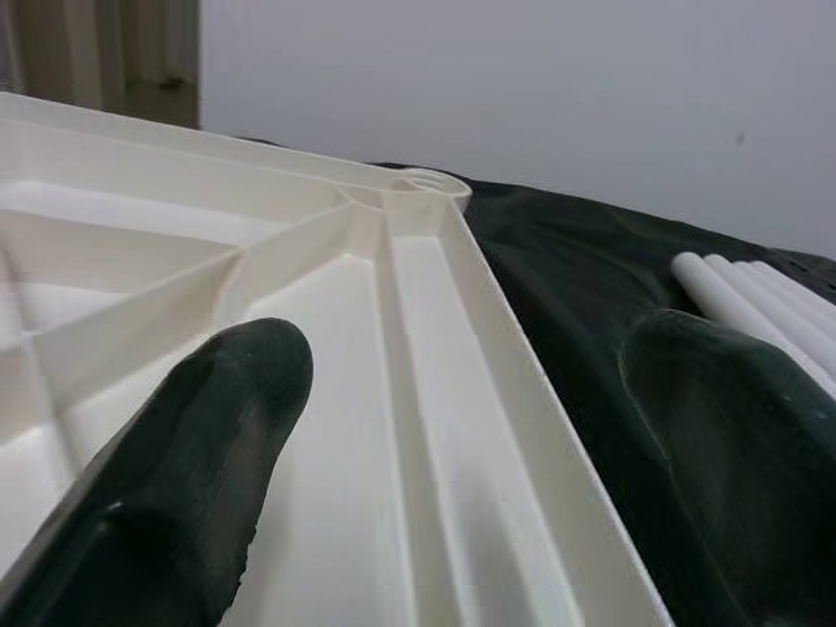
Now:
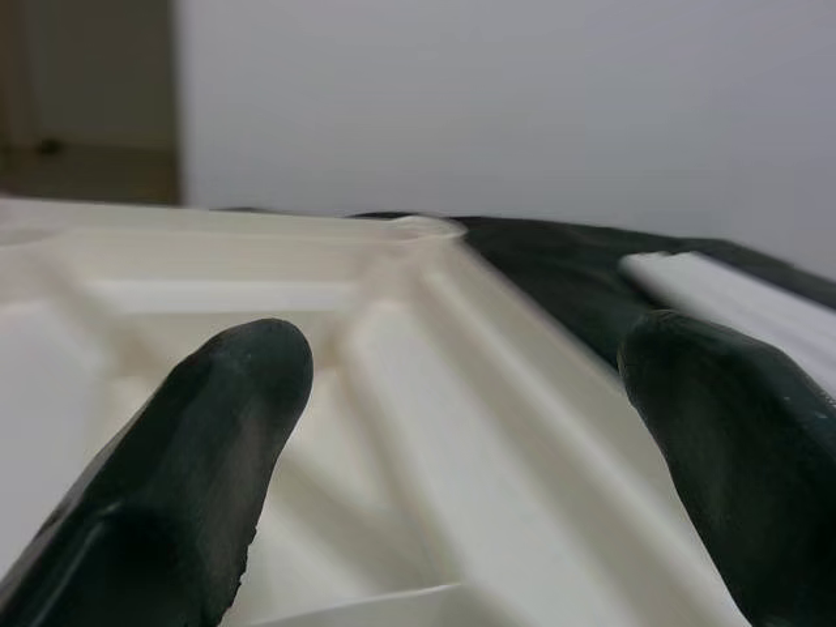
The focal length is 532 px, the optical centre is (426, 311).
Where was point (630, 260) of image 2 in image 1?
[686, 261]
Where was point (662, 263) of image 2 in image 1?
[721, 268]
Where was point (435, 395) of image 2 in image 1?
[351, 379]
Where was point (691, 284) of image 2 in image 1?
[753, 300]
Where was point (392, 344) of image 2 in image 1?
[332, 306]
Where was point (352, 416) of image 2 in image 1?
hidden
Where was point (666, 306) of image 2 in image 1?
[713, 322]
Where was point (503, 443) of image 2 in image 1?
[406, 462]
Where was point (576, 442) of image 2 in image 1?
[507, 482]
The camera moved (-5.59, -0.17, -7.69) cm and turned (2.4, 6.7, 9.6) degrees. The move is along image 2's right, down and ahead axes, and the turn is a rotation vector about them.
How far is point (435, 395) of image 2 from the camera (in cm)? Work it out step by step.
Match in image 1: (351, 379)
Lens distortion: small
With the camera's turn undone = (351, 379) rotated by (-2.4, -6.7, -9.6) degrees = (301, 421)
Disparity in x = 301 - 435 = -134 px
Pixels from centre = 301 - 426 = -125 px
Depth = (focal length * move right - pixels from centre * move ahead) / disparity = (532 * (-5.59) - (-125) * (-7.69)) / (-134) = (-2973.88 - 961.25) / (-134) = -3935.13 / (-134) = 29.4 cm
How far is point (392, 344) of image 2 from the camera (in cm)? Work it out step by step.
Match in image 1: (332, 306)
Lens distortion: small
With the camera's turn undone = (332, 306) rotated by (-2.4, -6.7, -9.6) degrees = (269, 350)
Disparity in x = 269 - 392 = -123 px
Pixels from centre = 269 - 426 = -157 px
Depth = (focal length * move right - pixels from centre * move ahead) / disparity = (532 * (-5.59) - (-157) * (-7.69)) / (-123) = (-2973.88 - 1207.33) / (-123) = -4181.21 / (-123) = 34.0 cm
